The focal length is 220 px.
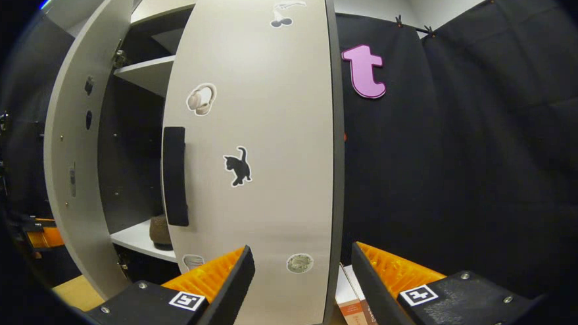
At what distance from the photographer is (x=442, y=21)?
90.7 cm

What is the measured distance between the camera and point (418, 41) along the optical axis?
796 mm

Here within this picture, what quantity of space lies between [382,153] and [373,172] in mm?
90

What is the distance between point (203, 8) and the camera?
0.273m

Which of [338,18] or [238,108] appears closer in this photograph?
[238,108]

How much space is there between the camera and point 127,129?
1.525 feet

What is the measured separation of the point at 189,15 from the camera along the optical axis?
0.372m

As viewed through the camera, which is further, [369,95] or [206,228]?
[369,95]

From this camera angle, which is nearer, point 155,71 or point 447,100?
point 155,71

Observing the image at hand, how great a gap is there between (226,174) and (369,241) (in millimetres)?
714

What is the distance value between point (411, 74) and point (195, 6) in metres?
0.931

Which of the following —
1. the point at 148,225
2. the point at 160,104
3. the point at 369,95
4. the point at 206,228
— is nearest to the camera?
the point at 206,228

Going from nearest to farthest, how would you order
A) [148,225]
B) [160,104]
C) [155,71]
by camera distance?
[155,71], [148,225], [160,104]

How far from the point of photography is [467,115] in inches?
25.53

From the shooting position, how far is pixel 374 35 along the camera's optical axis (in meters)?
0.794

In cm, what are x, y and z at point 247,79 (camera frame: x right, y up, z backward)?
(-6.1, 13.5, -27.8)

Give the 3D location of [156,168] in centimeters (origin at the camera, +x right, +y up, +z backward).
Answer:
(-46.1, -3.1, -62.8)

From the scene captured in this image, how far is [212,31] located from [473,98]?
0.996 metres

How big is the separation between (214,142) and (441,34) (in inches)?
50.29

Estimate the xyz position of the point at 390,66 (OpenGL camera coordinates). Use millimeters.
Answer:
(464, 489, -780)

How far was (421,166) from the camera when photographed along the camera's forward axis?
0.753 m

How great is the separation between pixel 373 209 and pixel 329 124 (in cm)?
58.8

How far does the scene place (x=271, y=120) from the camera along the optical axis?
285 mm
